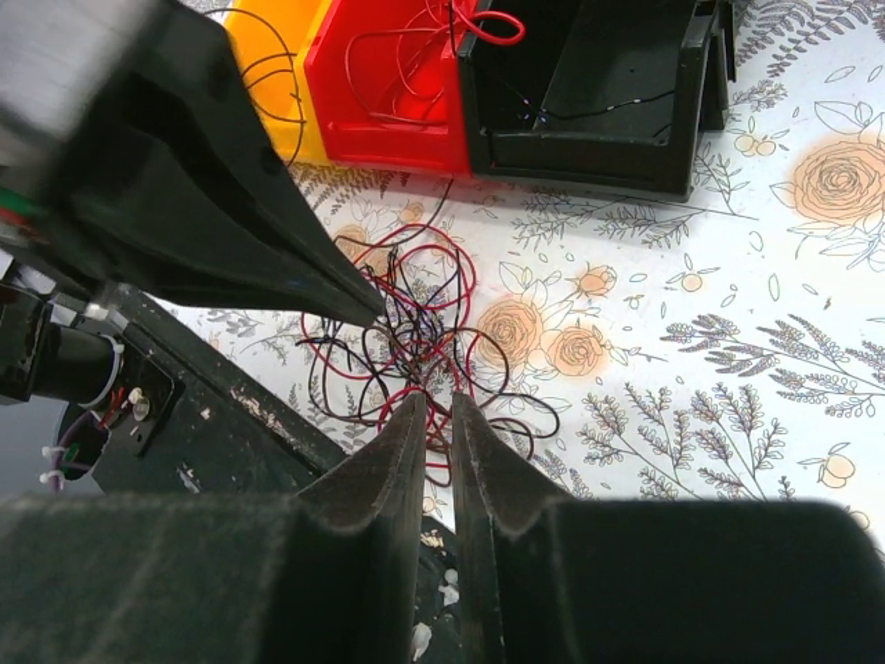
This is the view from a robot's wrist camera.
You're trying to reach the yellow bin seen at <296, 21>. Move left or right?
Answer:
Easy: left.
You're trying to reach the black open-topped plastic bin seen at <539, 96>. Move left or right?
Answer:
Easy: right.
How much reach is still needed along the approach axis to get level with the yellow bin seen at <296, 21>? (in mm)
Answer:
412 mm ahead.
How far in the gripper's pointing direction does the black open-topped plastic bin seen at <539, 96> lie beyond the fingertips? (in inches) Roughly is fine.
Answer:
10 in from the fingertips.
